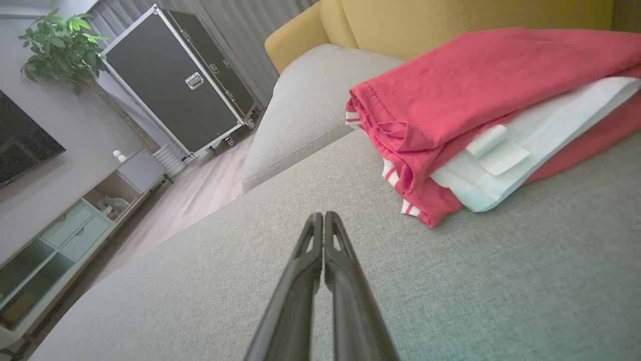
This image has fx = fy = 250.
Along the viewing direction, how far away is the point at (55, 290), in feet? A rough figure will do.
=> 5 feet
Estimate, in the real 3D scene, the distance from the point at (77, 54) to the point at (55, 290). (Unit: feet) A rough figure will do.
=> 8 feet
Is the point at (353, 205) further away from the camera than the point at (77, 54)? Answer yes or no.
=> no
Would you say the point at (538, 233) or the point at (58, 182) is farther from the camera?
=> the point at (58, 182)
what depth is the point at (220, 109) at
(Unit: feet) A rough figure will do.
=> 8 feet
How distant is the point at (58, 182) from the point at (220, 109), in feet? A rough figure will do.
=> 5 feet
